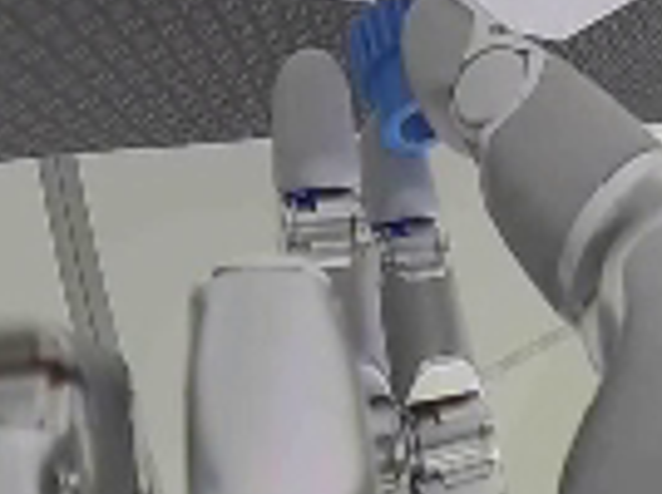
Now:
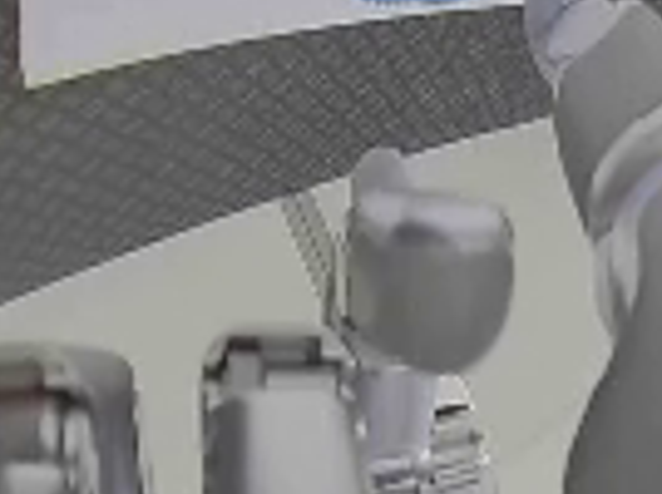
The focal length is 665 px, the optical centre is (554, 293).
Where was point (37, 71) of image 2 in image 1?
out of view
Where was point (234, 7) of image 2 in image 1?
out of view
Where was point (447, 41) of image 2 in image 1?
out of view
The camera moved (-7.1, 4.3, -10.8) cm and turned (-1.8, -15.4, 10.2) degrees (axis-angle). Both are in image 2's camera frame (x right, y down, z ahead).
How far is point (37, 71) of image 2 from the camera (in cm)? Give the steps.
Match in image 1: out of view, so can't triangulate
Depth by eye ~ 12.2 cm
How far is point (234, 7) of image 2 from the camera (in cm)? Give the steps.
Match in image 1: out of view, so can't triangulate
Depth by eye ~ 15.0 cm
